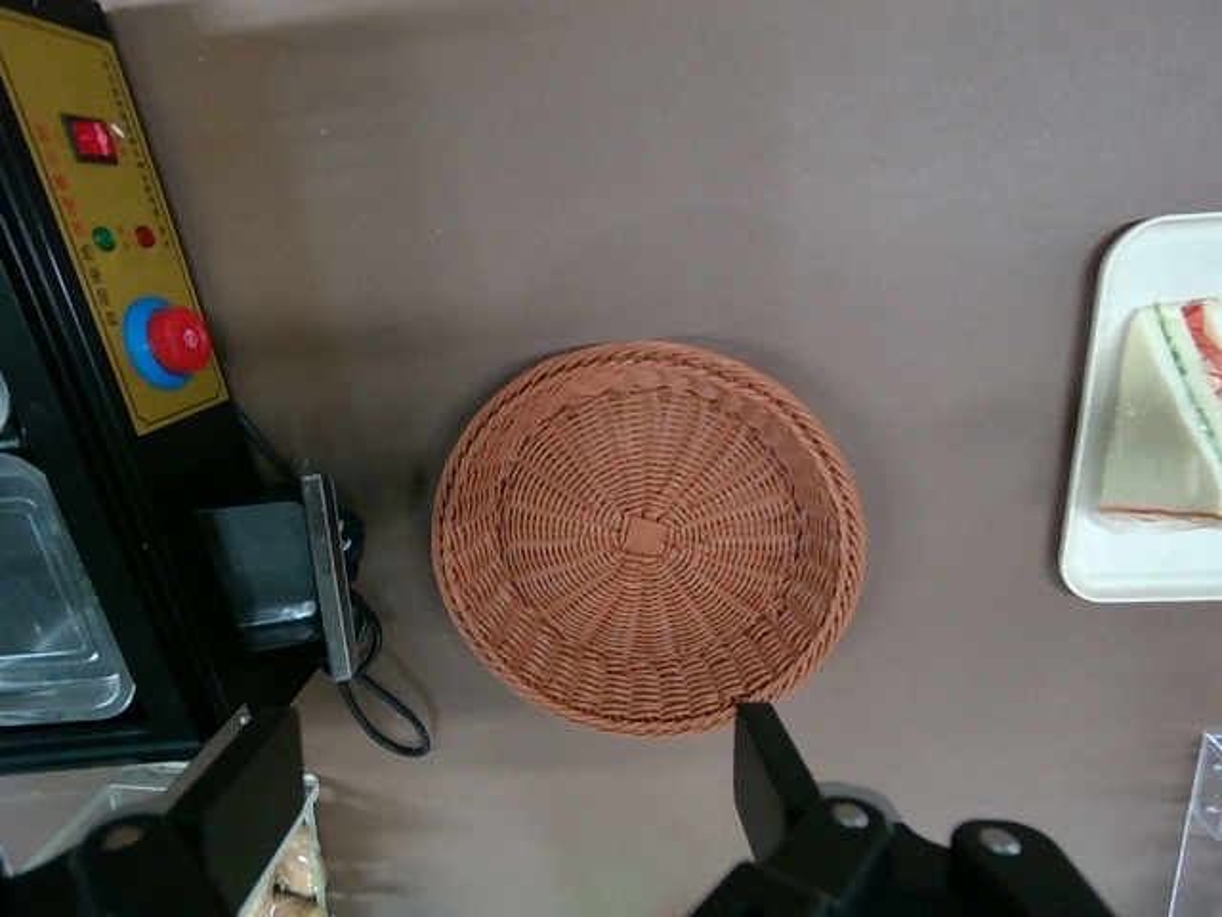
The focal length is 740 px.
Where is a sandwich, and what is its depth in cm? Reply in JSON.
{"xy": [1165, 423], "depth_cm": 45.8}
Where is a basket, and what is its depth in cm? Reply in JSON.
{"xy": [648, 537], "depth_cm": 54.4}
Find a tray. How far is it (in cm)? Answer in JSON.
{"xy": [1127, 575], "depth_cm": 53.7}
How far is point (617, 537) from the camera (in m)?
0.548
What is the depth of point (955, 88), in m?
0.444
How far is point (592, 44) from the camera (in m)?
0.454
